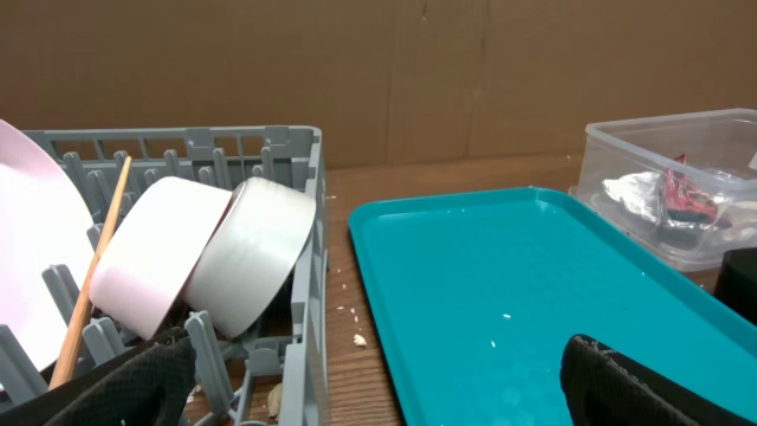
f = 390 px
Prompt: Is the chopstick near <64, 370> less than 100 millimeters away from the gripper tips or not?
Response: no

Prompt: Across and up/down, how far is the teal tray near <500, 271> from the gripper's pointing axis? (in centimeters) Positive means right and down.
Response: +12.4, +15.3

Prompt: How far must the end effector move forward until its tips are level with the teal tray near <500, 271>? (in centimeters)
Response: 25.5

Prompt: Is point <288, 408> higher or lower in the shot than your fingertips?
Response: lower

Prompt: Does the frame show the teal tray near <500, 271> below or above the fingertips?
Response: above

